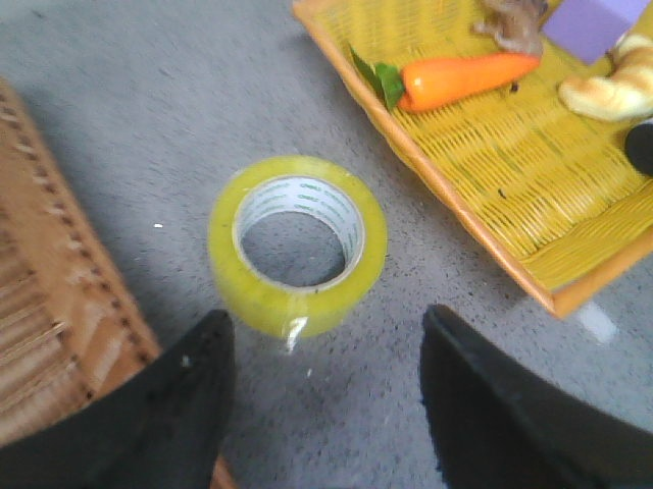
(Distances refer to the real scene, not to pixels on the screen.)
Prompt: How far is pixel (68, 89) away from pixel (606, 408)? Round it.
Response: Measured in 3D, the distance from pixel (68, 89) to pixel (606, 408) is 18 inches.

Prompt: Measure the straight-line distance from pixel (626, 416) to pixel (148, 312). Round it.
Response: The actual distance between pixel (626, 416) and pixel (148, 312) is close to 13 inches.

Prompt: Tell me how far into the scene pixel (626, 416) sits, measured from the camera. Round it.
Response: Along the camera's viewing axis, pixel (626, 416) is 13 inches out.

Prompt: Could you estimate how far pixel (148, 312) is from the camera? Round it.
Response: The estimated depth of pixel (148, 312) from the camera is 13 inches.

